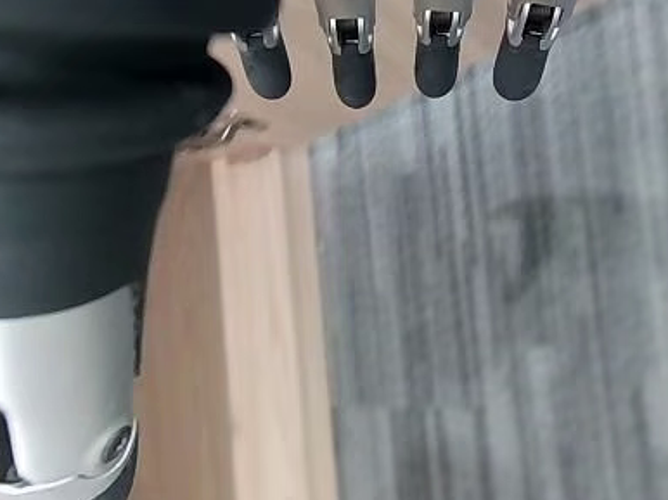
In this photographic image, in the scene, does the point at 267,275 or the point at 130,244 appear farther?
the point at 267,275

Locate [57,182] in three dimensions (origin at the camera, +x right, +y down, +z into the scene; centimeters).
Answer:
(-2.7, -0.7, 5.2)

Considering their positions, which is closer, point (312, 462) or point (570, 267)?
point (570, 267)

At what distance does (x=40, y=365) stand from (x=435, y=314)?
2.032 ft

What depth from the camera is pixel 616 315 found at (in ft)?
1.861

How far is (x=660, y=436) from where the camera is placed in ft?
1.815

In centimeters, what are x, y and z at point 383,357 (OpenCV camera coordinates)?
(6.2, 13.5, 69.5)

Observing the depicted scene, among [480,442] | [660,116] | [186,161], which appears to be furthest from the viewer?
[186,161]

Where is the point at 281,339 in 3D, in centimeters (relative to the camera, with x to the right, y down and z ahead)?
(-6.7, 11.3, 69.4)

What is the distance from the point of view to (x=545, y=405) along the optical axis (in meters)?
0.604

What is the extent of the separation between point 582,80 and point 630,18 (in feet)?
0.242

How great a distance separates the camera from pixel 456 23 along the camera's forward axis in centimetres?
15.5

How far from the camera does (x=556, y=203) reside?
59.1 centimetres

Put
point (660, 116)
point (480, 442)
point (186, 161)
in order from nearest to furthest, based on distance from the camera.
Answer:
point (660, 116) → point (480, 442) → point (186, 161)

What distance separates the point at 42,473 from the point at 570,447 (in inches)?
24.40

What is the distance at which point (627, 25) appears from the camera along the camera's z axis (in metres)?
0.552

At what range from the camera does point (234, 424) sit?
72.7 cm

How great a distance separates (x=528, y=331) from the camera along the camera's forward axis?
0.609m

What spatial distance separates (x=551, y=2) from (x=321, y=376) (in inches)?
24.76

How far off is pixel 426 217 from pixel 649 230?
0.233 meters

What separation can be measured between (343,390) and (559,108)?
432mm

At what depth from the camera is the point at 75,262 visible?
0.194 ft

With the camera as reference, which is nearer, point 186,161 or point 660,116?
point 660,116
